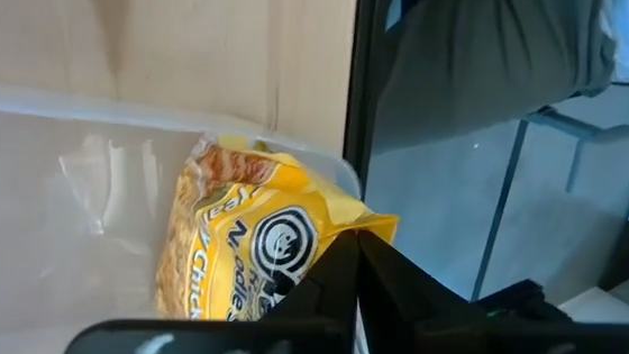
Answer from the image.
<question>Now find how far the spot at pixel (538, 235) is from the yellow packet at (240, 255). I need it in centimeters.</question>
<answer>227.4 cm</answer>
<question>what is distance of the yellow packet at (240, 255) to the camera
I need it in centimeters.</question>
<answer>12.3 cm</answer>
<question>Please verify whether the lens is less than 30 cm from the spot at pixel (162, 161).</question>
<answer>yes</answer>
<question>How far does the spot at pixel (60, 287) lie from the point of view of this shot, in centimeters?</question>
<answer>18.6 cm</answer>
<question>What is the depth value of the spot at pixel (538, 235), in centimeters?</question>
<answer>197.7 cm</answer>
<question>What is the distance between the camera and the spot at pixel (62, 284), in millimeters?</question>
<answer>187 mm</answer>
